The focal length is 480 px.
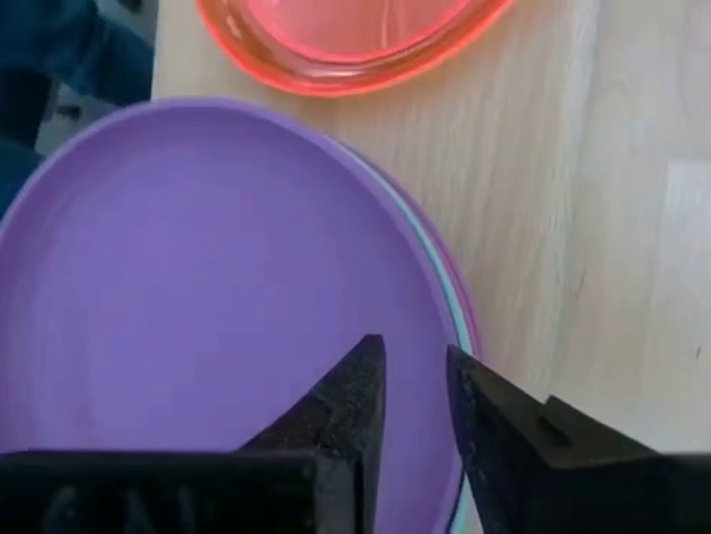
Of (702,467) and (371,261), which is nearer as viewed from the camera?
(702,467)

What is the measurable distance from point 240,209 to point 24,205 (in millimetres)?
84

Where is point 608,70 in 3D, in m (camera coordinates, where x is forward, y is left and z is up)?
(0.196, -0.105, 0.081)

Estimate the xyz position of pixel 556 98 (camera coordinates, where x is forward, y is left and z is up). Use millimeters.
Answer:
(163, -69, 58)

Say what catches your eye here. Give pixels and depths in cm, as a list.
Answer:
- purple plate (196, 297): 19.0 cm

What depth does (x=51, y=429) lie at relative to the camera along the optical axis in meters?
0.197

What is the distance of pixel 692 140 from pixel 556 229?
75 mm

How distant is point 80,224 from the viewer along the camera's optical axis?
0.192 meters

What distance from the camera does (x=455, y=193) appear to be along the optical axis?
6.95 inches

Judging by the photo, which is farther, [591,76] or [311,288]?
[591,76]

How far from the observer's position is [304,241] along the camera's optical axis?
0.171m

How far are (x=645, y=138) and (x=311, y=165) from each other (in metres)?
0.136

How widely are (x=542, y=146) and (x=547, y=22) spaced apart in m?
0.042

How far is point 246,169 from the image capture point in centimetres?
17.3

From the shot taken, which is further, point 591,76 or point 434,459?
point 591,76

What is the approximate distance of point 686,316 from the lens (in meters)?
0.186

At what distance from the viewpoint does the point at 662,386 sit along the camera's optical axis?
0.189 metres

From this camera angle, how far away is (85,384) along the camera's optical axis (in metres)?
0.200
